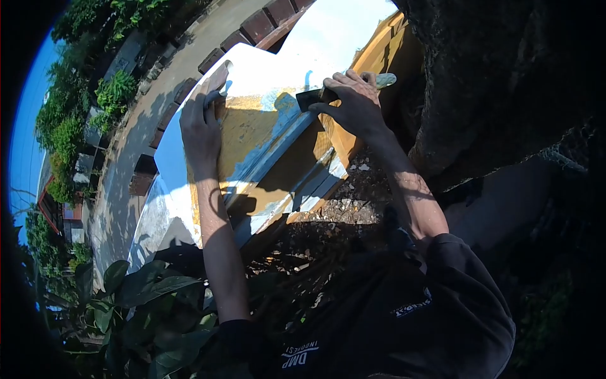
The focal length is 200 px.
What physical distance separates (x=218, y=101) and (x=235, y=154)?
11.4 centimetres

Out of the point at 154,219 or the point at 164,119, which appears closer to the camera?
the point at 154,219

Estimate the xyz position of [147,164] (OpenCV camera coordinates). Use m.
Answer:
(-0.756, -0.090, 0.692)

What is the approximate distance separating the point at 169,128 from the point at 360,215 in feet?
4.25

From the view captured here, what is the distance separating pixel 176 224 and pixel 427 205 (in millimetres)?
616

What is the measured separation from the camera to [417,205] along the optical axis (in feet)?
0.97

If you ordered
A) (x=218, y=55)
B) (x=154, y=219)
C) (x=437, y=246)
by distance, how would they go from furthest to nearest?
(x=218, y=55), (x=154, y=219), (x=437, y=246)

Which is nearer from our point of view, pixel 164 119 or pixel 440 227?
pixel 440 227

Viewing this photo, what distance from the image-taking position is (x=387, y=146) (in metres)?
0.30

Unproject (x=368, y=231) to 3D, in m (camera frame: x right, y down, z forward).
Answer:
(0.458, 0.356, 1.353)

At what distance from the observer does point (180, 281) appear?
258mm

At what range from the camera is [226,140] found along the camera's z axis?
0.35 m

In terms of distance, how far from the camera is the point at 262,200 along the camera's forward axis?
0.61m

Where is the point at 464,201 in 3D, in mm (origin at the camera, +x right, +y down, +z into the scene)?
(1073, 127, 989)

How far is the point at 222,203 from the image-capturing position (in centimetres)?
33.8

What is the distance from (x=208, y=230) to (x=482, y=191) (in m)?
1.52

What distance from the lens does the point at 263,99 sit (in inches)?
13.68

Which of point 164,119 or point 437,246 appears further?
point 164,119

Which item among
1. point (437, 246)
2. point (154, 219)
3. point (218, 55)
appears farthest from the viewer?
point (218, 55)

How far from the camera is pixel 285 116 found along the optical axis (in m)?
0.36

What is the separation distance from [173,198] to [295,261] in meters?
1.16

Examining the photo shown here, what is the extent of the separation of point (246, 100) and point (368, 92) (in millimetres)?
228

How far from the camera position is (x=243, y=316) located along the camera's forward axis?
26.5 centimetres
